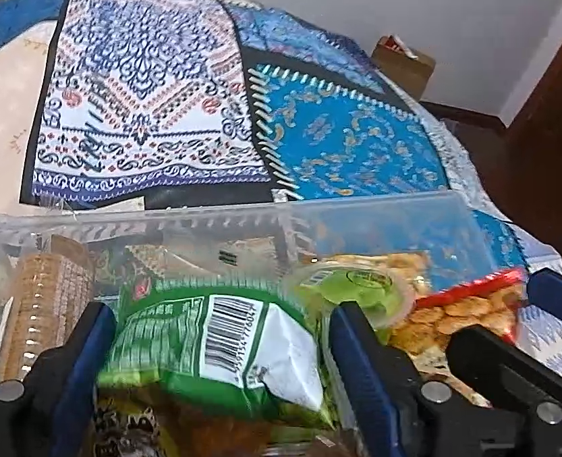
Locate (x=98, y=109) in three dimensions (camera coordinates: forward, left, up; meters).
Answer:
(0.274, 0.133, 0.087)

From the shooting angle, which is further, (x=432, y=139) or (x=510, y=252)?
(x=432, y=139)

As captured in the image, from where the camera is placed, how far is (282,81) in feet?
1.191

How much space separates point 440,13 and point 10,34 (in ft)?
5.001

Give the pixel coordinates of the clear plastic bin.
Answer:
[393, 217]

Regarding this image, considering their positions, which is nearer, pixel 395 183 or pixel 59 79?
pixel 59 79

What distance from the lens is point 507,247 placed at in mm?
363

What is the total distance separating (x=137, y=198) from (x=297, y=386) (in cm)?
18.9

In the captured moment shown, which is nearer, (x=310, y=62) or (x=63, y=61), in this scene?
(x=63, y=61)

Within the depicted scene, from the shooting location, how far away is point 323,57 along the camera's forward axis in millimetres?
442

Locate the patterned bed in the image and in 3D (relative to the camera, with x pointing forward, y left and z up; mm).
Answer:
[157, 92], at (305, 96, 108)

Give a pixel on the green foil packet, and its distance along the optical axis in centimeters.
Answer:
(225, 348), 10.2 centimeters

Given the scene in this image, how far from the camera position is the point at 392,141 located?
407 mm

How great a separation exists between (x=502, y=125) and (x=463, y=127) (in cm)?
29.1

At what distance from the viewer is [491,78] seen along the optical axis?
1.742 meters

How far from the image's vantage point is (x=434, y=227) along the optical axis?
244 millimetres

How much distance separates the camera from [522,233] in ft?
1.298

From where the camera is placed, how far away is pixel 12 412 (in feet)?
0.207

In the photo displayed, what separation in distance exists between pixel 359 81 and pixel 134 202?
1.021 ft

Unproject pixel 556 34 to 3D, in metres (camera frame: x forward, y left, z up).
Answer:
(1.527, -1.388, 0.895)
